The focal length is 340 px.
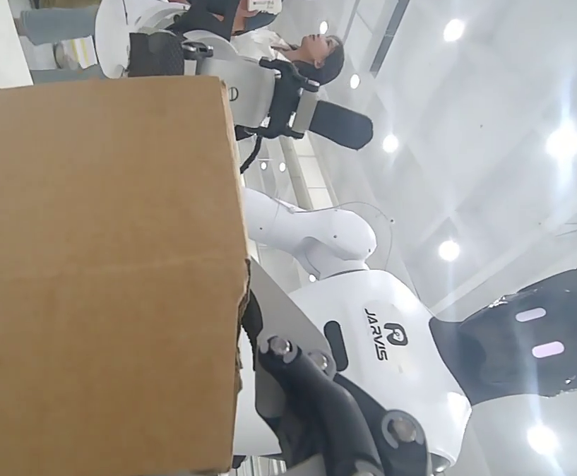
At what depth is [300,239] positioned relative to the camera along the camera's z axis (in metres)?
0.65

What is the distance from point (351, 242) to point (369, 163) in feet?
17.93

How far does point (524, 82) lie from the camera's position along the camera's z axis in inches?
154.49

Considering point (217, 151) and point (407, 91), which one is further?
point (407, 91)

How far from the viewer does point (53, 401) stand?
1.86 inches

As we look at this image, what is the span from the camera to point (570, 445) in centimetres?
329.9

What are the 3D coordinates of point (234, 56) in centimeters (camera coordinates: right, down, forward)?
(-3.4, -11.5, 21.6)

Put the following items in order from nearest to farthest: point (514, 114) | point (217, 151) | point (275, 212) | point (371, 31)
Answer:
point (217, 151) < point (275, 212) < point (514, 114) < point (371, 31)

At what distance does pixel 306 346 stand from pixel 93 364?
57 mm

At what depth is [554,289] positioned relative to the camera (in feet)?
1.70

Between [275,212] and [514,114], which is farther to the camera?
[514,114]

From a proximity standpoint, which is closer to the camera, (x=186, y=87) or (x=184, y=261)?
(x=184, y=261)

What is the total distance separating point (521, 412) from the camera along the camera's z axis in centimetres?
371.9

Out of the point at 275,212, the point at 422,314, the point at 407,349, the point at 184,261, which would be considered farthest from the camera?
the point at 275,212

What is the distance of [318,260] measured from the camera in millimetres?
660

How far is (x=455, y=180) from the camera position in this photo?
472.9 cm

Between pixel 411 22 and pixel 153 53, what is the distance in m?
5.84

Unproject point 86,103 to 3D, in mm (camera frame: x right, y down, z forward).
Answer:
(-58, -39, 92)

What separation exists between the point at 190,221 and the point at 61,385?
1.52 inches

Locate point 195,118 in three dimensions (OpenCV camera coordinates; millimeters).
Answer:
(-26, -34, 94)

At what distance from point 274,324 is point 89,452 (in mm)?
57

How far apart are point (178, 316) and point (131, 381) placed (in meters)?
0.01

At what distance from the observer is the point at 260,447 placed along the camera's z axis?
0.44 meters
